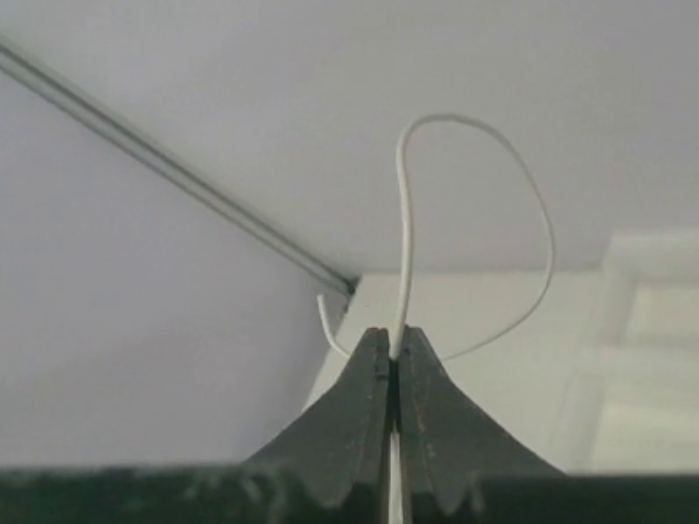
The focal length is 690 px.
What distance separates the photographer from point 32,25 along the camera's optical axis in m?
0.751

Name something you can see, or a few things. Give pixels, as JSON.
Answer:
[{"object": "white wire", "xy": [403, 207]}]

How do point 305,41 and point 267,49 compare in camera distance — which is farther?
point 267,49

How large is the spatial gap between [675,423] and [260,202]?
0.594 meters

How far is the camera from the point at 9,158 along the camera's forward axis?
835mm

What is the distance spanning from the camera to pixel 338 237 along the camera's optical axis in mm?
933

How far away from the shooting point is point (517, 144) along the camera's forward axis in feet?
1.838

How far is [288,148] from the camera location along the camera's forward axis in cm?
75.1

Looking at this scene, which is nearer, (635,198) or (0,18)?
(635,198)

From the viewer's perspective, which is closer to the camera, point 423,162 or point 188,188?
point 423,162

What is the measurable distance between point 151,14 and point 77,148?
305mm

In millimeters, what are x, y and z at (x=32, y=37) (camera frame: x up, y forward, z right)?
(248, 778, -349)

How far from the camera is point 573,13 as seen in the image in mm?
410

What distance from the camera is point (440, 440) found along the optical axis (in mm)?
84

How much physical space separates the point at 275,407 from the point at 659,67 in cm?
77.1

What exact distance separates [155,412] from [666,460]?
651 millimetres

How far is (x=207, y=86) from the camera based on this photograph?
2.318 ft

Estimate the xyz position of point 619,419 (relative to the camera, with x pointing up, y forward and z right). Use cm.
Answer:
(-14.1, 59.1, 24.0)
